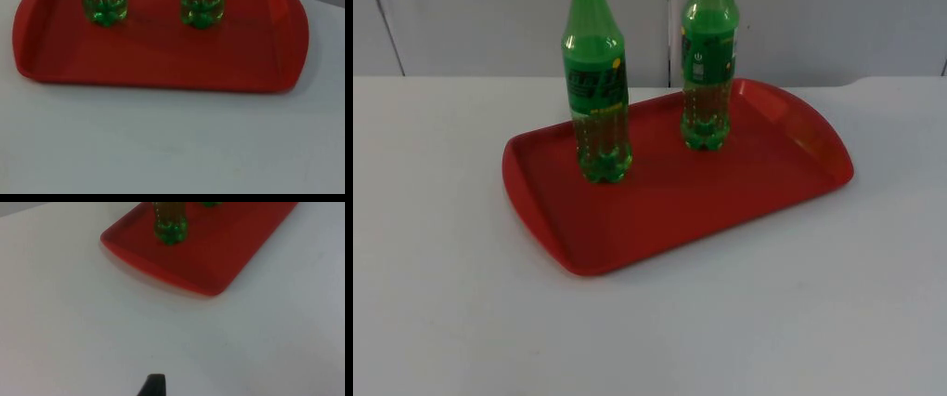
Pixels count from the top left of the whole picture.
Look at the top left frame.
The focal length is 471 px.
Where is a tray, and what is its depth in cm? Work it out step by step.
Location: (157, 57)
Edges: (13, 25), (308, 36)
Size in the image = sqrt((308 - 13)**2 + (36 - 25)**2) = 295 px
True size ~ 38.5 cm
Depth = focal length * true size / size in the image = 471 * 38.5 / 295 = 61.5 cm
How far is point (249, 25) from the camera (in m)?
0.66
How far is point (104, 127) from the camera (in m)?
0.55
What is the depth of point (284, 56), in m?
0.60
